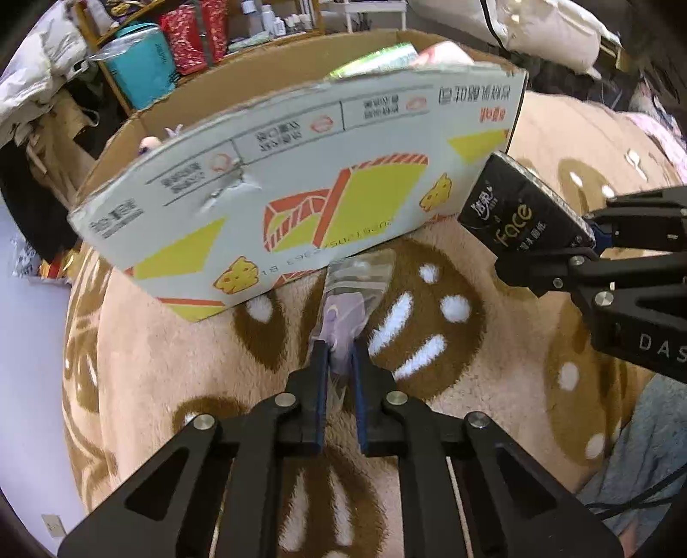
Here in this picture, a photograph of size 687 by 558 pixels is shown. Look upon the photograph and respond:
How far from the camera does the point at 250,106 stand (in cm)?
7.0

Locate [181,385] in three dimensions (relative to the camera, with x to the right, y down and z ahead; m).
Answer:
(-0.110, 0.074, 0.149)

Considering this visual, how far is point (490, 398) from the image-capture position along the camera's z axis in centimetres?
13.2

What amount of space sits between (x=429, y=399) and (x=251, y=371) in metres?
0.11

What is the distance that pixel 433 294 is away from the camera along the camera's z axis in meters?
0.17

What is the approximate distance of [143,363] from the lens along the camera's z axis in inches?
6.16

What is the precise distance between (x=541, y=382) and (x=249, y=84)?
1.169 ft

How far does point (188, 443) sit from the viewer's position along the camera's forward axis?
55 mm

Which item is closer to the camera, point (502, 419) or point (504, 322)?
point (502, 419)

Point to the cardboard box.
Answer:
(301, 206)

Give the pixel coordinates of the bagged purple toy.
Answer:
(344, 318)

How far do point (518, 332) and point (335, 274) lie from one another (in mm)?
132

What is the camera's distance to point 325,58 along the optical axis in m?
0.21

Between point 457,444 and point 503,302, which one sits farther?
point 503,302

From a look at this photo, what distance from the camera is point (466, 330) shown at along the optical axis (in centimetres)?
15.3

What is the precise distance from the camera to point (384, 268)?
17.3 centimetres

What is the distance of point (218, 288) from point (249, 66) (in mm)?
220

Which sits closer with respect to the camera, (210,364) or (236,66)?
(210,364)

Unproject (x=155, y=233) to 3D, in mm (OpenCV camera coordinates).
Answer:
(-80, -20, 93)
